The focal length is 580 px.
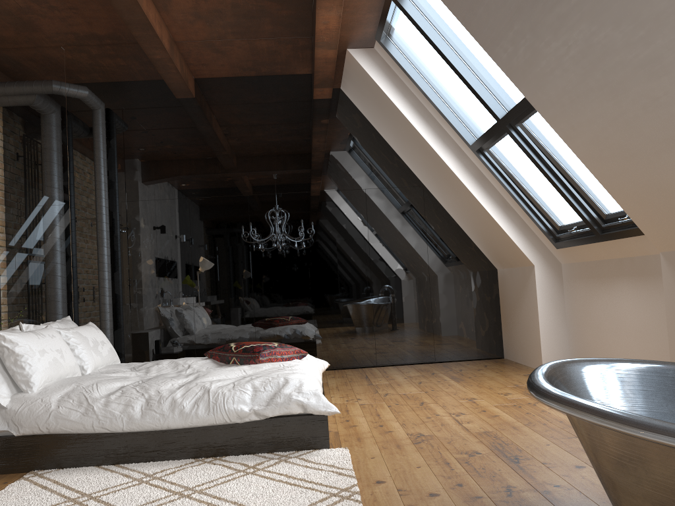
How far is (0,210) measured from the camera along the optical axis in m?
4.29

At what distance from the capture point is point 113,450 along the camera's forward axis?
322 centimetres

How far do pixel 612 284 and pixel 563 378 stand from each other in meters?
3.06

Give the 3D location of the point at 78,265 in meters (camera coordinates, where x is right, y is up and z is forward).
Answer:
(-2.84, -0.14, 6.42)

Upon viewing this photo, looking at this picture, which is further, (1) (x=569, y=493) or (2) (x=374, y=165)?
(2) (x=374, y=165)

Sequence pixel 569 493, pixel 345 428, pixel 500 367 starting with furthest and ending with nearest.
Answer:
1. pixel 500 367
2. pixel 345 428
3. pixel 569 493

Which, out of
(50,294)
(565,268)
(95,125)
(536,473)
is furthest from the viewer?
(95,125)

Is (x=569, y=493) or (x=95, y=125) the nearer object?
(x=569, y=493)

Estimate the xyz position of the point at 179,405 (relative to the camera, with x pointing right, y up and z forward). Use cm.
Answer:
(-88, -85, 325)

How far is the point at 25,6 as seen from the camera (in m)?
4.81

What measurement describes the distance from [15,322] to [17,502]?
2079mm

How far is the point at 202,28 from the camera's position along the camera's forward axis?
212 inches

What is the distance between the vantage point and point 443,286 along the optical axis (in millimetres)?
6609

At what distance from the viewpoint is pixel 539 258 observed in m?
5.57

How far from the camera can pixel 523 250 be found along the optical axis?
557 centimetres

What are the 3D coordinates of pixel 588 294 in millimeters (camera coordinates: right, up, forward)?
(2179, -364, 5079)

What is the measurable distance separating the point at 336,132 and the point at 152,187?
2.15 m

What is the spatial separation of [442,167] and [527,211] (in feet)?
3.06

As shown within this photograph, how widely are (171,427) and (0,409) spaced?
3.16ft

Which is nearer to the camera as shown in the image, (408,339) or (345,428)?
(345,428)

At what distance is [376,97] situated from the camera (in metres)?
5.91

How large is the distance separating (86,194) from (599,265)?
5.27 meters

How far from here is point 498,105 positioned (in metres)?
4.51
